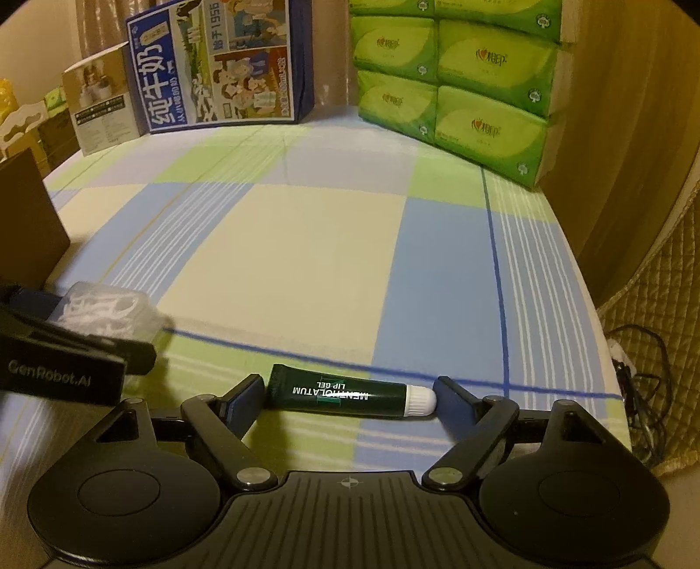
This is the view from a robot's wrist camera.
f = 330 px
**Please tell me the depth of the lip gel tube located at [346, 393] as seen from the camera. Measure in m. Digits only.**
0.142

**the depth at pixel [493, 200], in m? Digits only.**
0.283

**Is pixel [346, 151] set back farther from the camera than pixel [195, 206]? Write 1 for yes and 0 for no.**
1

